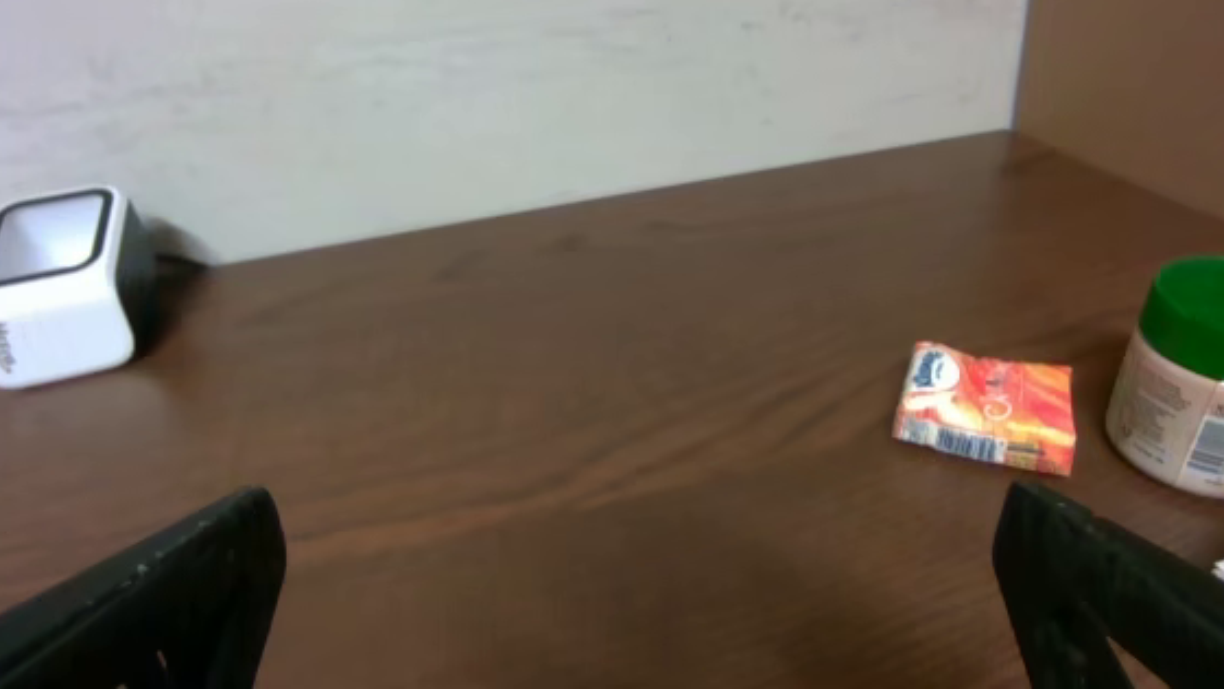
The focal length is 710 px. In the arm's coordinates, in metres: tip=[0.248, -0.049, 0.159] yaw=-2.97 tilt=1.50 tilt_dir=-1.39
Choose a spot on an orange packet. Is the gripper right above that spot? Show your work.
Orange packet: at (989, 410)
Spot straight below the gripper: below the image
Gap right in the image ~ 0.151 m
Gap up in the image ~ 0.199 m
Image right, in the arm's axes = (cos(yaw), sin(yaw)) = (cos(-2.97), sin(-2.97)) = (-0.985, -0.171)
Image up, in the arm's axes = (-sin(yaw), cos(yaw)) = (0.171, -0.985)
Move = gap right * image right + gap up * image up = 0.151 * (-0.985, -0.171) + 0.199 * (0.171, -0.985) = (-0.115, -0.222) m
New position = tip + move = (0.248, -0.049) + (-0.115, -0.222) = (0.133, -0.271) m
Length of the move = sqrt((-0.115)**2 + (-0.222)**2) = 0.250 m
Lined up (within 0.02 m)? 0.250 >= 0.02, so no
